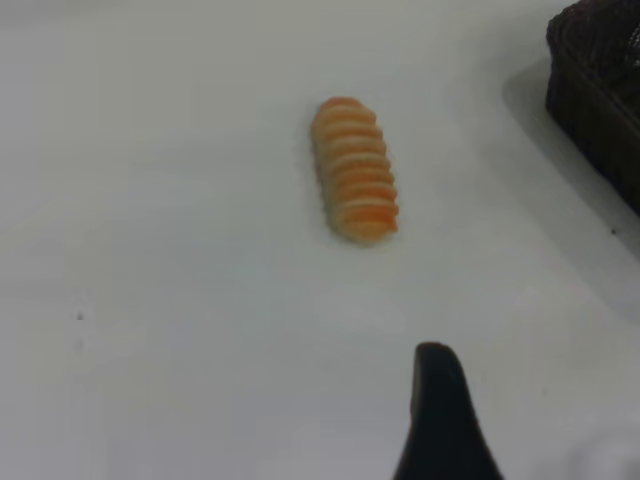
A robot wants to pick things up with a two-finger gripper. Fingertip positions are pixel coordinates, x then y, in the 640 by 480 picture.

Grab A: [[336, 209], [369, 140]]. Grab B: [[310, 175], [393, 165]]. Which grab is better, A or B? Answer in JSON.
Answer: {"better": "B", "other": "too_narrow"}

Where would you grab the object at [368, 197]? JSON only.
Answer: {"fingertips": [[309, 178], [395, 169]]}

